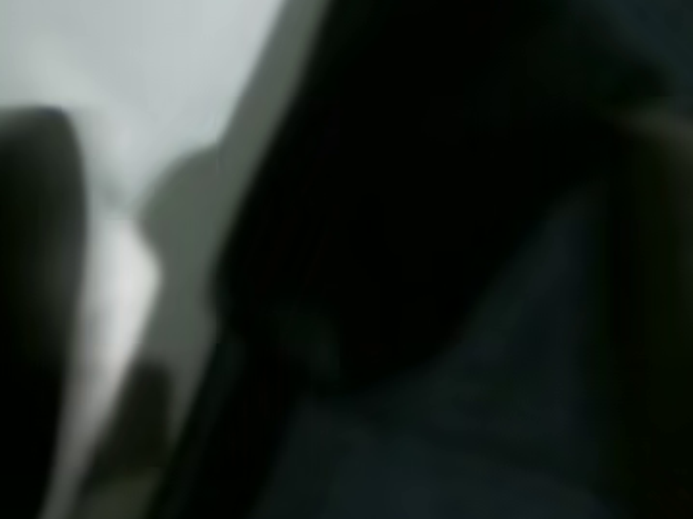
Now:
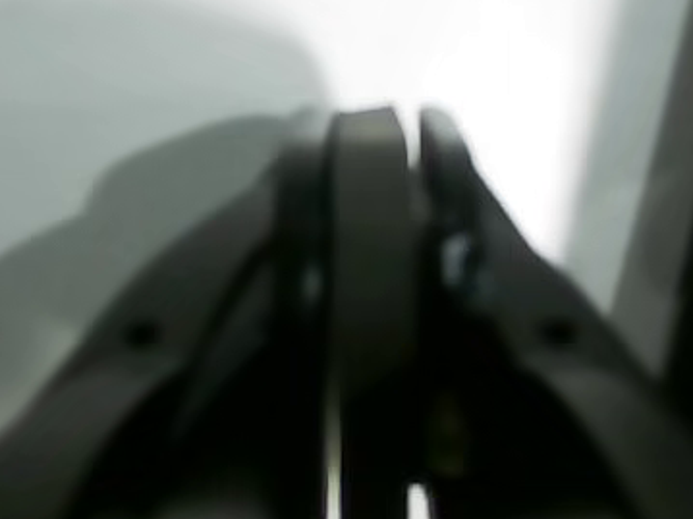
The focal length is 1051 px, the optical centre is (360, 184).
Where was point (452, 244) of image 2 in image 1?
on the gripper
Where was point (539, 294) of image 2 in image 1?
on the gripper
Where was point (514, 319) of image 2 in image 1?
on the gripper
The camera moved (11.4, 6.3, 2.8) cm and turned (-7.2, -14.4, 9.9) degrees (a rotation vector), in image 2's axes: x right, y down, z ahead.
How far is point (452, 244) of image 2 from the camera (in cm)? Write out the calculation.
Same point in image 1: it moves with the camera, so can't triangulate
Depth ≈ 9.6 cm
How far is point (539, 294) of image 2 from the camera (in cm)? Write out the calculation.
Same point in image 1: it moves with the camera, so can't triangulate
Depth ≈ 8.9 cm
